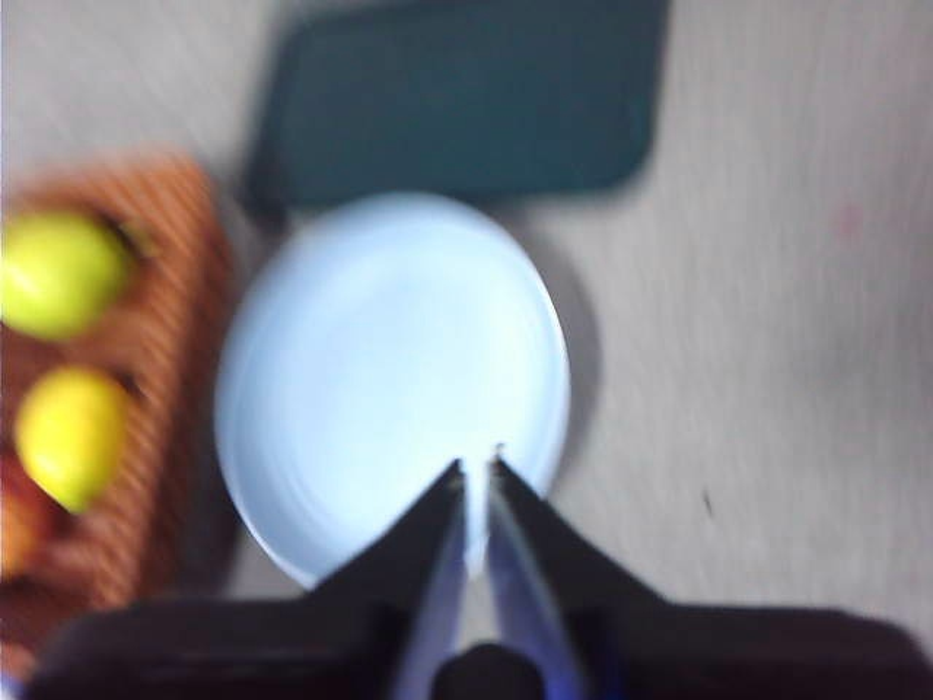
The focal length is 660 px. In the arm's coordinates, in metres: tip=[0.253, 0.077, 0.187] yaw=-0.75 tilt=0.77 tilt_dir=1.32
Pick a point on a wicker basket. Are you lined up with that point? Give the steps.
Wicker basket: pixel (131, 341)
Where the gripper would land if lowered vertically: (651, 527)
Error right in the image ≈ -0.314 m
Error up in the image ≈ 0.111 m
Image right, in the arm's axes = (cos(yaw), sin(yaw)) = (cos(-0.75), sin(-0.75)) = (0.732, -0.682)
Image up, in the arm's axes = (-sin(yaw), cos(yaw)) = (0.682, 0.732)
Move = error right * image right + error up * image up = -0.314 * (0.732, -0.682) + 0.111 * (0.682, 0.732) = (-0.154, 0.295) m
Goal = tip + move = (0.253, 0.077) + (-0.154, 0.295) = (0.099, 0.372) m
Distance to move = sqrt((-0.154)^2 + 0.295^2) = 0.333 m
Lined up (within 0.02 m)? 0.333 >= 0.02, so no
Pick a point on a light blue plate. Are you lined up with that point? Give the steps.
Light blue plate: pixel (397, 349)
Where the gripper would land if lowered vertically: (651, 527)
Error right in the image ≈ -0.128 m
Error up in the image ≈ 0.090 m
Image right, in the arm's axes = (cos(yaw), sin(yaw)) = (cos(-0.75), sin(-0.75)) = (0.732, -0.682)
Image up, in the arm's axes = (-sin(yaw), cos(yaw)) = (0.682, 0.732)
Move = error right * image right + error up * image up = -0.128 * (0.732, -0.682) + 0.090 * (0.682, 0.732) = (-0.032, 0.153) m
Goal = tip + move = (0.253, 0.077) + (-0.032, 0.153) = (0.221, 0.230) m
Distance to move = sqrt((-0.032)^2 + 0.153^2) = 0.156 m
Lined up (within 0.02 m)? 0.156 >= 0.02, so no
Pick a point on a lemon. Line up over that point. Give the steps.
Lemon: pixel (69, 430)
Where the gripper would land if lowered vertically: (651, 527)
Error right in the image ≈ -0.303 m
Error up in the image ≈ 0.048 m
Image right, in the arm's axes = (cos(yaw), sin(yaw)) = (cos(-0.75), sin(-0.75)) = (0.732, -0.682)
Image up, in the arm's axes = (-sin(yaw), cos(yaw)) = (0.682, 0.732)
Move = error right * image right + error up * image up = -0.303 * (0.732, -0.682) + 0.048 * (0.682, 0.732) = (-0.189, 0.242) m
Goal = tip + move = (0.253, 0.077) + (-0.189, 0.242) = (0.064, 0.319) m
Distance to move = sqrt((-0.189)^2 + 0.242^2) = 0.307 m
Lined up already (within 0.02 m)? 0.307 >= 0.02, so no
